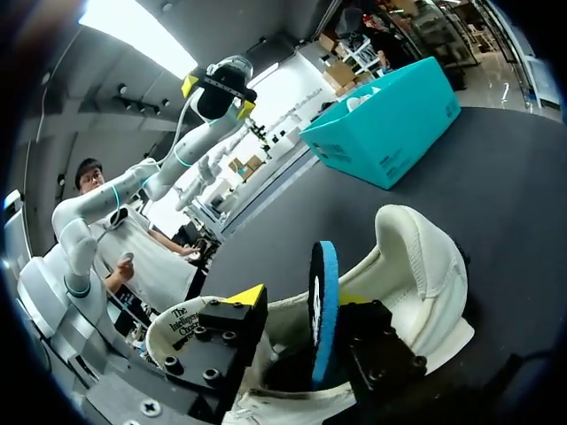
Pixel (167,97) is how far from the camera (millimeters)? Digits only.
2588

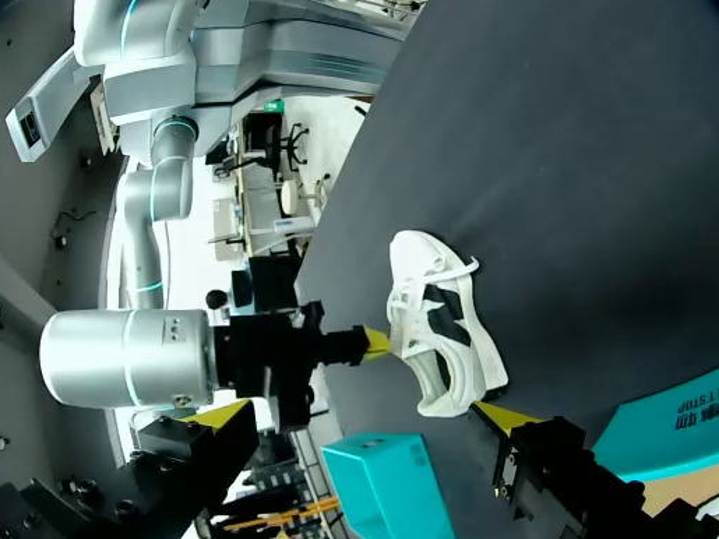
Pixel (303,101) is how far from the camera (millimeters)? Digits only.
3359

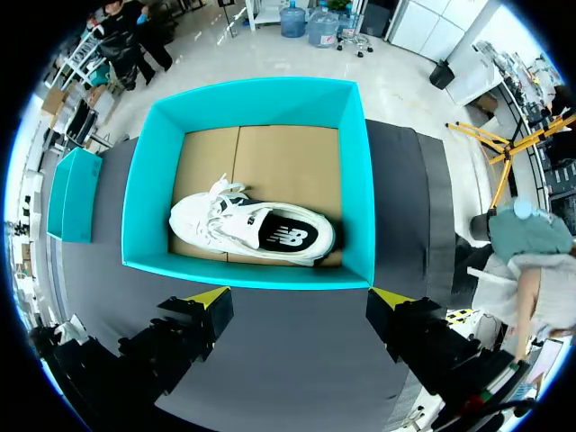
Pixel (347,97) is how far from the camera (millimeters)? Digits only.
262

